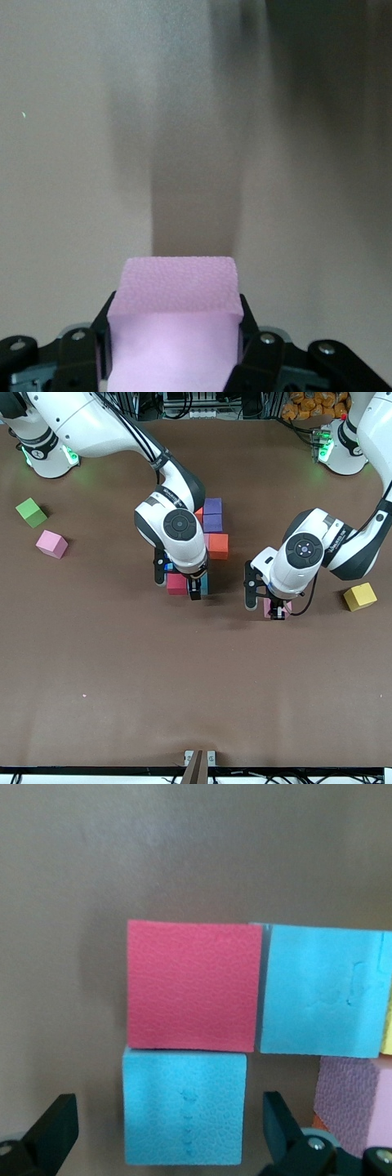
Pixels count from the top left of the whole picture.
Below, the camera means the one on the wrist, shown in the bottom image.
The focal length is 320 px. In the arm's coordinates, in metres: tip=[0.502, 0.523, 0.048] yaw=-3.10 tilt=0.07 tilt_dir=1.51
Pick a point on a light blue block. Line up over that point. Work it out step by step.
Light blue block: at (184, 1106)
Spot straight below the gripper: (170, 1096)
Gap right in the picture ~ 0.007 m
Gap up in the picture ~ 0.001 m
Picture right, in the arm's axes = (cos(yaw), sin(yaw)) = (cos(-3.10), sin(-3.10)) = (-0.999, -0.042)
Picture up, in the arm's axes = (-sin(yaw), cos(yaw)) = (0.042, -0.999)
Move = gap right * picture right + gap up * picture up = 0.007 * (-0.999, -0.042) + 0.001 * (0.042, -0.999) = (-0.007, -0.001) m
New position = tip + move = (0.502, 0.523) + (-0.007, -0.001) = (0.495, 0.522) m
Length of the move = sqrt((-0.007)**2 + (-0.001)**2) = 0.007 m
Lined up to begin with (within 0.02 m)? 0.007 < 0.02, so yes
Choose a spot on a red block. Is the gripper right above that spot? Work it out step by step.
Red block: at (194, 987)
Spot straight below the gripper: (170, 1096)
Gap right in the picture ~ 0.013 m
Gap up in the picture ~ 0.059 m
Picture right, in the arm's axes = (cos(yaw), sin(yaw)) = (cos(-3.10), sin(-3.10)) = (-0.999, -0.042)
Picture up, in the arm's axes = (-sin(yaw), cos(yaw)) = (0.042, -0.999)
Move = gap right * picture right + gap up * picture up = 0.013 * (-0.999, -0.042) + 0.059 * (0.042, -0.999) = (-0.011, -0.059) m
New position = tip + move = (0.502, 0.523) + (-0.011, -0.059) = (0.491, 0.464) m
Length of the move = sqrt((-0.011)**2 + (-0.059)**2) = 0.060 m
Lined up (within 0.02 m)? 0.060 >= 0.02, so no
